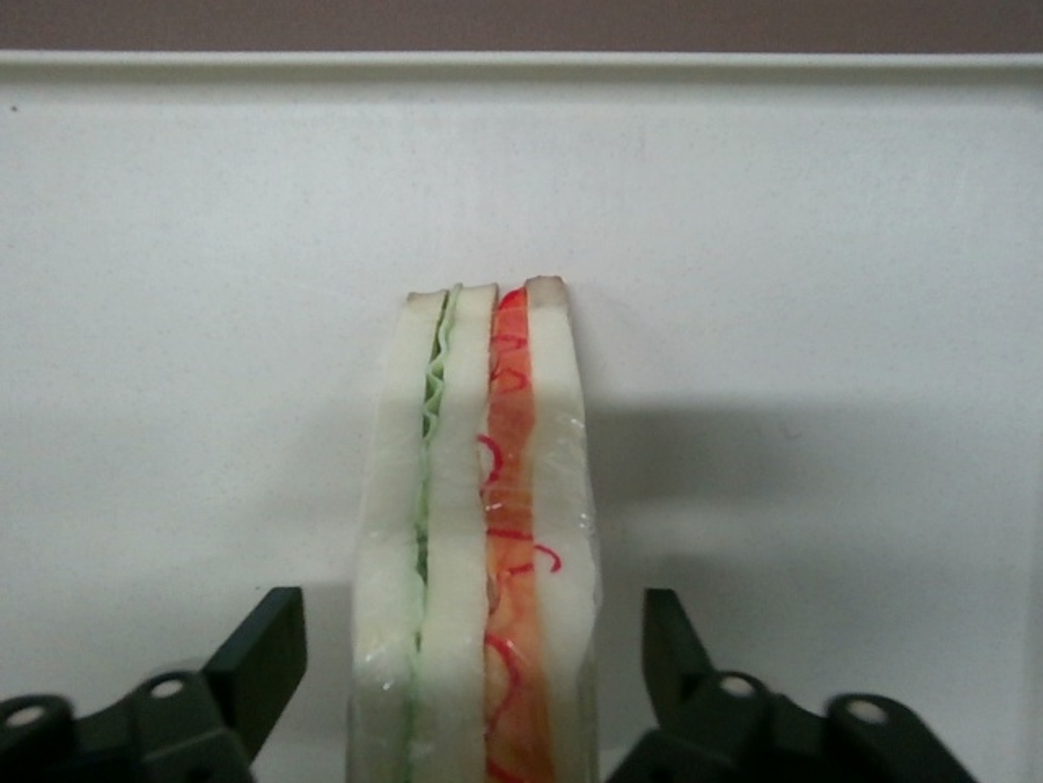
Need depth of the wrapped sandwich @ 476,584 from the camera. 12.4 centimeters
